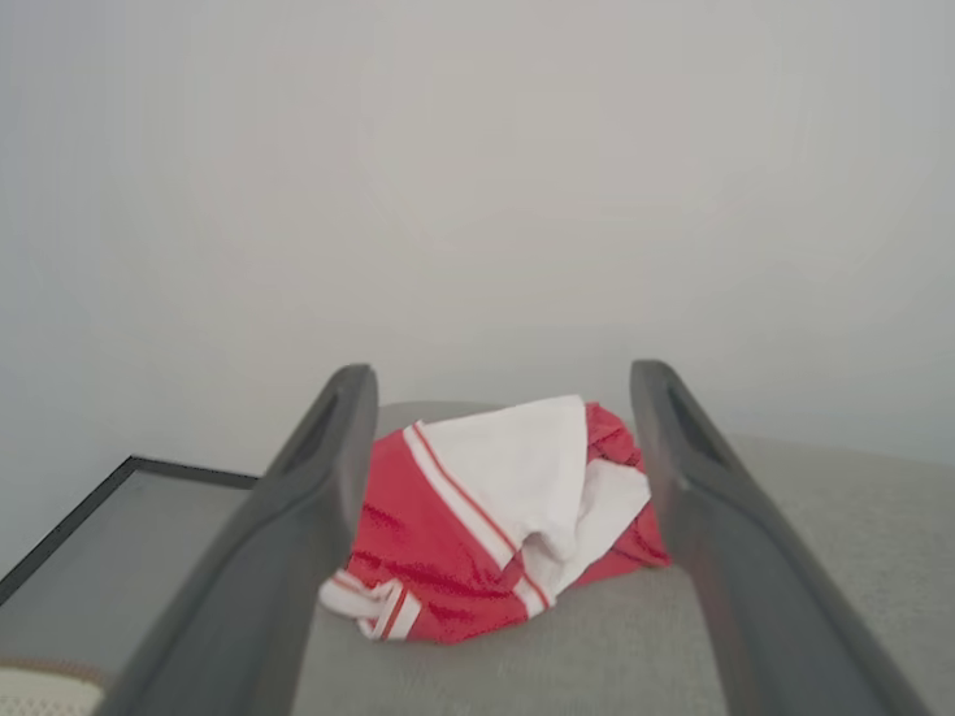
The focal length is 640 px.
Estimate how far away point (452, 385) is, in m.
0.727
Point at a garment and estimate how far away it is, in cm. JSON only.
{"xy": [464, 526], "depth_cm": 34.4}
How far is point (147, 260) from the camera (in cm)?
71.5
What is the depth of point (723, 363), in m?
0.660
